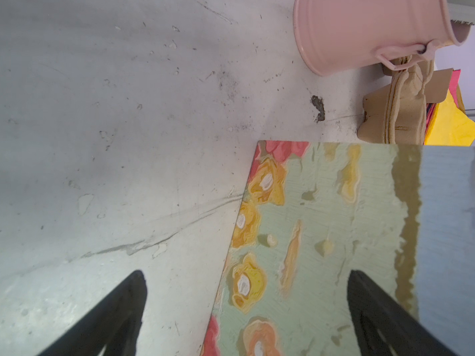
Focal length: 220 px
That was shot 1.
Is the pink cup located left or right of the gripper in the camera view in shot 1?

Right

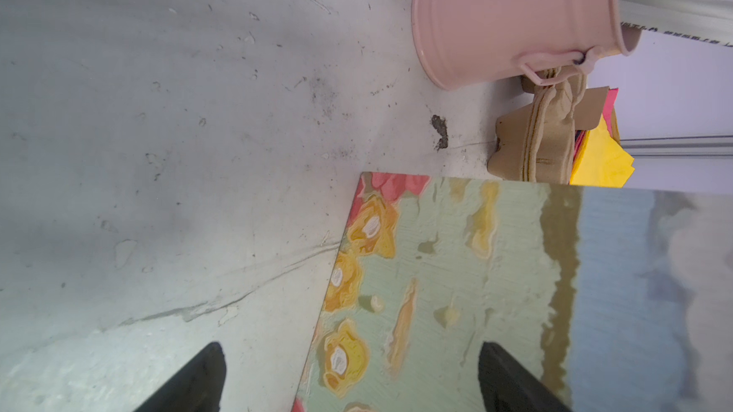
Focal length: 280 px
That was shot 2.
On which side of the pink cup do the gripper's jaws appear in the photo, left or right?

Left

